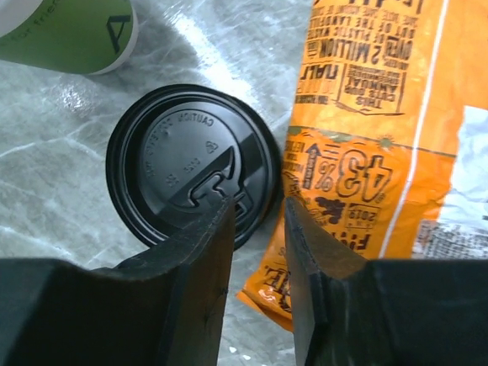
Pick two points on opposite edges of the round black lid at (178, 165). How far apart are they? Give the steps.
Physical size ≈ 9.5 cm
Opposite edges: (106, 163), (279, 168)
Size in the image = √((279 − 106)² + (168 − 163)²) = 173 px
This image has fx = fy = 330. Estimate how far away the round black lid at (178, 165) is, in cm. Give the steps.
Depth = focal length × physical size / size in the image = 330 × 9.5 / 173 = 18.1 cm
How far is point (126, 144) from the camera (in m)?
0.182
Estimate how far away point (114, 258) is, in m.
0.220
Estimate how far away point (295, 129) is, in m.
0.184
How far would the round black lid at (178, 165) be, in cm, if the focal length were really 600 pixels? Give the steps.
Depth = focal length × physical size / size in the image = 600 × 9.5 / 173 = 32.9 cm
